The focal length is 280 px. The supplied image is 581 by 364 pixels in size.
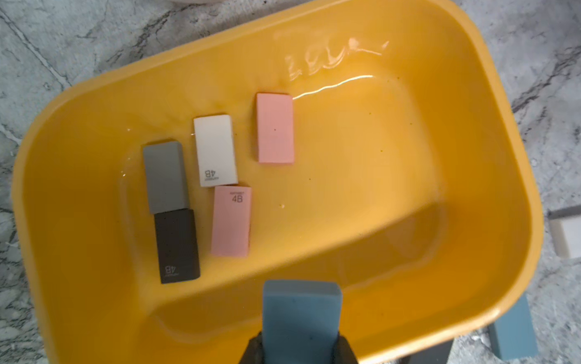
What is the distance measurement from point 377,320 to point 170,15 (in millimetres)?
239

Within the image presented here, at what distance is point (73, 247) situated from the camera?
0.499 ft

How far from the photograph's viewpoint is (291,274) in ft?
0.608

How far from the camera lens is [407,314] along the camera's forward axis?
0.476 ft

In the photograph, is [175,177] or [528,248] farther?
[175,177]

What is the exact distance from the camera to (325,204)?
0.189m

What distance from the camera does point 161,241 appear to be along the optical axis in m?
0.182

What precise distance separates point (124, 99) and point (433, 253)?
0.208 meters

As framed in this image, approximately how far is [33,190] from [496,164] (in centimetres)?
23.2

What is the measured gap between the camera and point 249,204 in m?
0.183

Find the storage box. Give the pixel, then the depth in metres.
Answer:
[68, 197], 0.155 metres

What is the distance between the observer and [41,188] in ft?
0.466

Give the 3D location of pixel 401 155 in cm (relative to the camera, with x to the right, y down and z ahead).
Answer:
(7.6, -1.7, 19.0)

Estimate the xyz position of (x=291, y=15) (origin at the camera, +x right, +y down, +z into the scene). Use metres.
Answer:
(0.000, -0.078, 0.142)

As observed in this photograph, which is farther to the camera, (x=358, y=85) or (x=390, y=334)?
(x=358, y=85)

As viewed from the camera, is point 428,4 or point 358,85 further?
point 358,85

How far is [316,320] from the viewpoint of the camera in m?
0.080

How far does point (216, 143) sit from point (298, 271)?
0.320 ft
